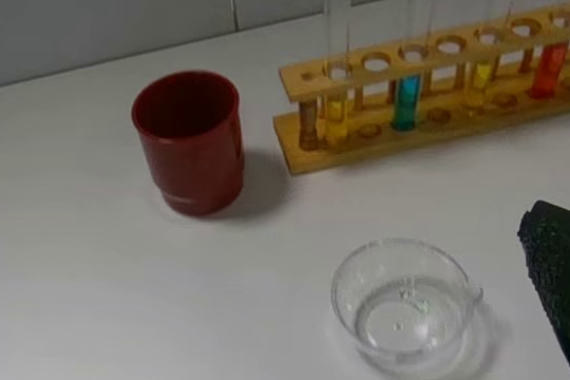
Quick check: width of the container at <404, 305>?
about 9.8 centimetres
